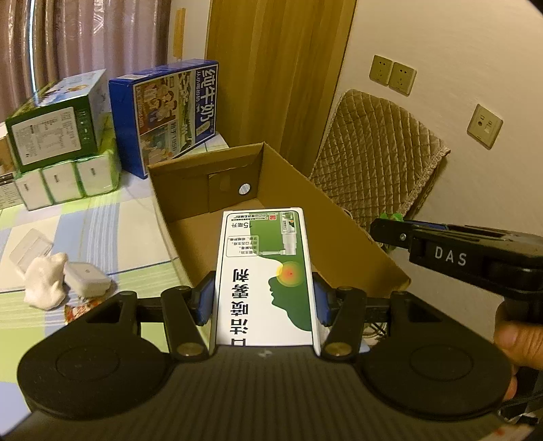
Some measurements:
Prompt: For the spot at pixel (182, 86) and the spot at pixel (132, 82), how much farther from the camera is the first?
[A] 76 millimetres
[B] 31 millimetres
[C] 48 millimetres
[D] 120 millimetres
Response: D

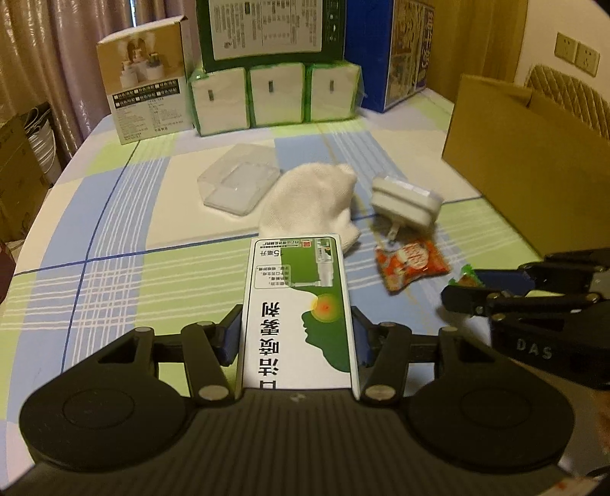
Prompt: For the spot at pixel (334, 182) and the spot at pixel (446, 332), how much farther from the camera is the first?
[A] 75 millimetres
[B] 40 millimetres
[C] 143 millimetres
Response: C

